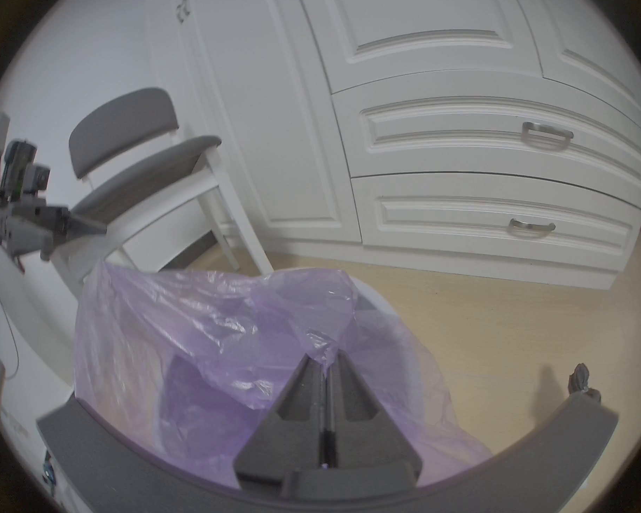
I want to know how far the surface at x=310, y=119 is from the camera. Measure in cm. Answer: The camera is 34.2 cm from the surface at x=310, y=119.
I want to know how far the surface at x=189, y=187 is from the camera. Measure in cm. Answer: The camera is 26.5 cm from the surface at x=189, y=187.
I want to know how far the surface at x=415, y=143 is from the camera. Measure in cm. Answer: The camera is 27.8 cm from the surface at x=415, y=143.
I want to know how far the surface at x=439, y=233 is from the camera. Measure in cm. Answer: The camera is 36.0 cm from the surface at x=439, y=233.
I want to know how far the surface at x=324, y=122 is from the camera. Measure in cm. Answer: The camera is 33.5 cm from the surface at x=324, y=122.
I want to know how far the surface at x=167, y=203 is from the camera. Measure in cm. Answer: The camera is 24.4 cm from the surface at x=167, y=203.
